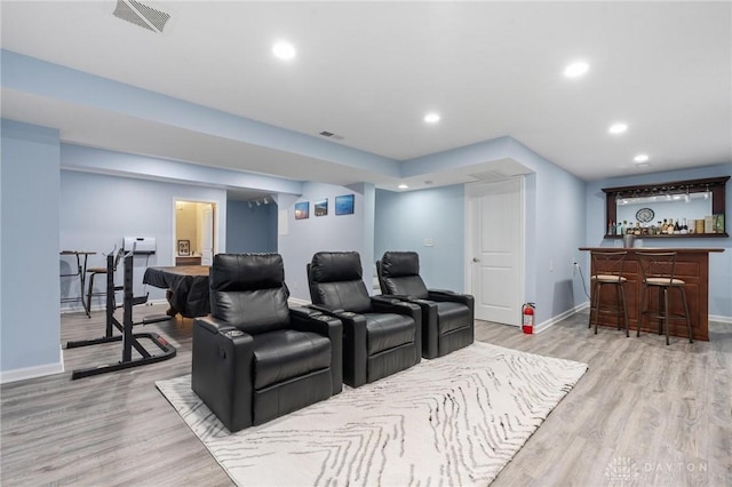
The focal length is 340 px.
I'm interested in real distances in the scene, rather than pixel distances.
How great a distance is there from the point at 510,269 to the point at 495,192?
1.19 meters

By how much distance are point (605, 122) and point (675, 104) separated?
1.87ft

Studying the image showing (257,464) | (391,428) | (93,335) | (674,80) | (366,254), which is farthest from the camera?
(366,254)

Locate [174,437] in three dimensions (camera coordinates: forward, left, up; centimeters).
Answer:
(209, 117, -118)

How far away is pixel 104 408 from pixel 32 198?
1.94 metres

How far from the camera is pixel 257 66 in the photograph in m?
2.56

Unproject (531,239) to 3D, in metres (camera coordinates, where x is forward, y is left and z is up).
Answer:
(4.77, -2.31, 0.06)

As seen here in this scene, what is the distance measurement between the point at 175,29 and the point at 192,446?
2.53m

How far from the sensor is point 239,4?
6.22ft

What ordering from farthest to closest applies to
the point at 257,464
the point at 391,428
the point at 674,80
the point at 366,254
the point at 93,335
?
the point at 366,254, the point at 93,335, the point at 674,80, the point at 391,428, the point at 257,464

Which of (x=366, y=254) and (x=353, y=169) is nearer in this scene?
(x=353, y=169)

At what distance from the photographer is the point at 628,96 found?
301 centimetres

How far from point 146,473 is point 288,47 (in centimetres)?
264

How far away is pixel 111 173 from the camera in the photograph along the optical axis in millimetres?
5766

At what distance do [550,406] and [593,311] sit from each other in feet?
10.5

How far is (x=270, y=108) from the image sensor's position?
333 cm

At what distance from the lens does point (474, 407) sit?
98.9 inches

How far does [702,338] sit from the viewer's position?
168 inches

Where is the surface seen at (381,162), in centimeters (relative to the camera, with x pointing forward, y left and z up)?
(509, -23, 120)

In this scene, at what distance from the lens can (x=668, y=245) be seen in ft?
19.0

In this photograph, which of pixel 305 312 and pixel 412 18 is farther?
pixel 305 312

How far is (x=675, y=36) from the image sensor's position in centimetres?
215
